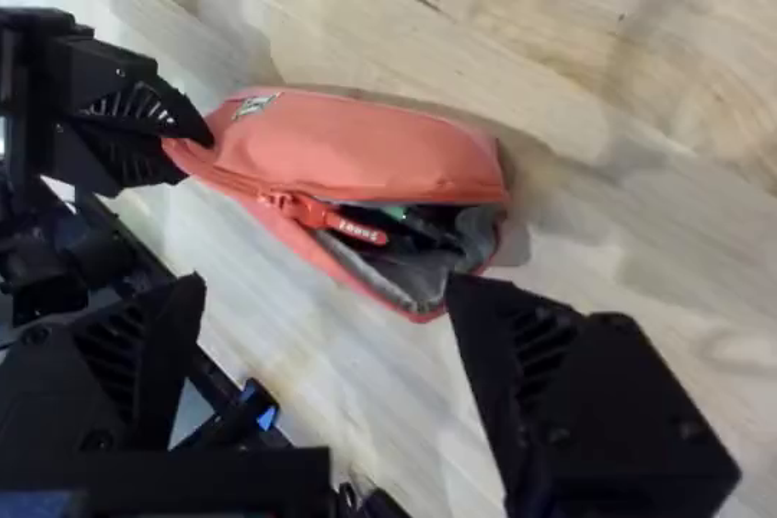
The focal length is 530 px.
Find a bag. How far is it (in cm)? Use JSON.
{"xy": [366, 179], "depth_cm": 25.2}
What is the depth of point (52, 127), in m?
0.327
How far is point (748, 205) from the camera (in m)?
0.223
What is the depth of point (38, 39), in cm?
30.7
